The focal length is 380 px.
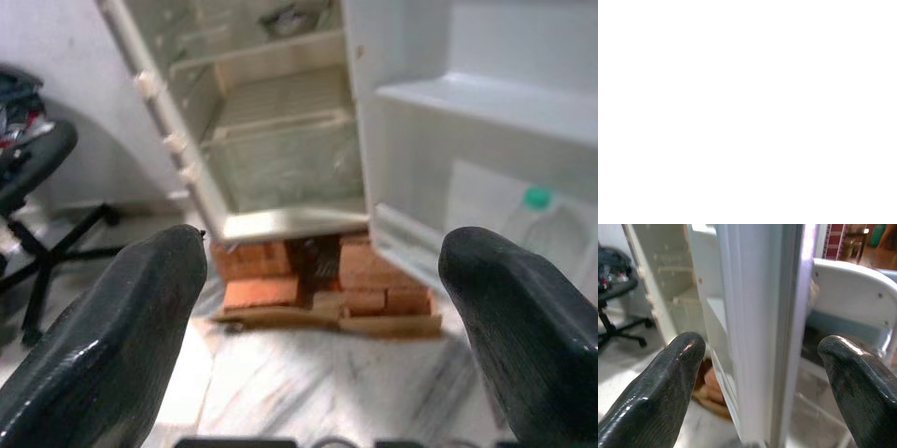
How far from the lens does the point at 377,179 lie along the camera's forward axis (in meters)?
0.667

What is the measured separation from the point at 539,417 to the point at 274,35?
0.825 metres

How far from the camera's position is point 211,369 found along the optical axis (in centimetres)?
99.1

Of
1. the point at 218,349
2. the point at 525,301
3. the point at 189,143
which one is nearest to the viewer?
the point at 525,301

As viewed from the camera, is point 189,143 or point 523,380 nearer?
point 523,380

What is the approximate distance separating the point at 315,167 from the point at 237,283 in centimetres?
41.4

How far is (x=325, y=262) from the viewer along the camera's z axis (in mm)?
1174

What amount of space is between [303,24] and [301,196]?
0.404 meters

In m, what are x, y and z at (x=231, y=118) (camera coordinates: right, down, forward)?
(-0.168, -0.255, 0.908)

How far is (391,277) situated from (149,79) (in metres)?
0.652

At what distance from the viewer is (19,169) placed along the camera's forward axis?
100.1 centimetres

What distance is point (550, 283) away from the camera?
6.8 cm

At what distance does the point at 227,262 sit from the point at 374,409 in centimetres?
52.1

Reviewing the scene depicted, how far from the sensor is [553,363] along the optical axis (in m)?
0.061

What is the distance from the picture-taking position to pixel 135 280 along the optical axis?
0.068 meters

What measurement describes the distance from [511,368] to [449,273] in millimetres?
29

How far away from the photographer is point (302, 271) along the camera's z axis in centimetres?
111.9

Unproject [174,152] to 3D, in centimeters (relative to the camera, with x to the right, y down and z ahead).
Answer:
(-26.9, -15.4, 80.2)

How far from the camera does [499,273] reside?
0.252ft

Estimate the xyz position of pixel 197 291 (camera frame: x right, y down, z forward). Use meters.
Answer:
(-0.027, 0.017, 0.099)

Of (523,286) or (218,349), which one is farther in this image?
(218,349)

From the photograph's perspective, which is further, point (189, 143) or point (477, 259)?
point (189, 143)

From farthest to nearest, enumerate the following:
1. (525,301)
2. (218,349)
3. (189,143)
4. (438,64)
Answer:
(218,349), (189,143), (438,64), (525,301)
